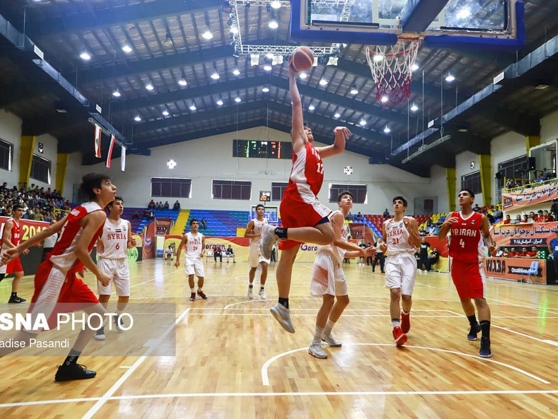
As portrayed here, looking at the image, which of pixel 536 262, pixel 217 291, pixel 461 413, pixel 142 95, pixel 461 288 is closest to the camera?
pixel 461 413

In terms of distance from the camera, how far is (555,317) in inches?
286

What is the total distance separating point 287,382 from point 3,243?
6.43 metres

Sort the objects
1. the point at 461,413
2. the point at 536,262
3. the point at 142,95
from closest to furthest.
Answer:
the point at 461,413, the point at 536,262, the point at 142,95

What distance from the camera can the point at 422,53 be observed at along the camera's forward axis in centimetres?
1890

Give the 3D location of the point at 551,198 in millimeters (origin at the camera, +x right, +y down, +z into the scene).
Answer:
(11727, -486, 17599)

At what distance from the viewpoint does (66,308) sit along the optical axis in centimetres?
318

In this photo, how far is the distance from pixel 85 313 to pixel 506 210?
21.6 meters

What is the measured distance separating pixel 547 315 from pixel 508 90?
42.9 feet

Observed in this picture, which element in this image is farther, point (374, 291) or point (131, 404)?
point (374, 291)

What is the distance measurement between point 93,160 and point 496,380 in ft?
115

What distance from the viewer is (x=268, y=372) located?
12.3 ft

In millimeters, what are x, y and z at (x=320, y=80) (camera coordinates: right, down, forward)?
(2489, -7760, 24340)

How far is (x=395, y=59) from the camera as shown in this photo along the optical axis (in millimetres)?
11142

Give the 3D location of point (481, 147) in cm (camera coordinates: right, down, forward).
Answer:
(1344, -414, 2709)

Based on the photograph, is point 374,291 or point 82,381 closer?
point 82,381

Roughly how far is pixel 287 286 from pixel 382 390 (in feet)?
3.86

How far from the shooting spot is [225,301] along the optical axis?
8.64 metres

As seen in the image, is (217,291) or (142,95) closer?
(217,291)

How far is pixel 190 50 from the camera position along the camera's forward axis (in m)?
20.8

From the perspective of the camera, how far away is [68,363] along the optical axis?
11.1 ft

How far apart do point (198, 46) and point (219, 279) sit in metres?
12.9

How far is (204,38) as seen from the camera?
1876 centimetres
